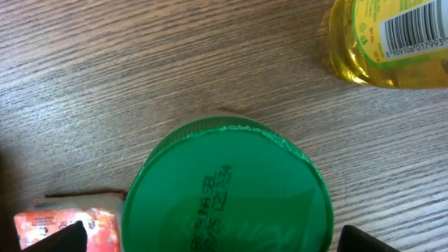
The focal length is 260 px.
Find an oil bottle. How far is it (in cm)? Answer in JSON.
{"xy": [397, 40], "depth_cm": 10.3}
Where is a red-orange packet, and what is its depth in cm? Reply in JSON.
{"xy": [103, 249], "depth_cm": 14.0}
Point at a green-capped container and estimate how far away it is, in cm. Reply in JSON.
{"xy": [231, 207], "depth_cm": 7.9}
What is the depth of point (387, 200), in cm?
17.1
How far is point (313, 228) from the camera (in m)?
0.081
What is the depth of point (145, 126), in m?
0.157
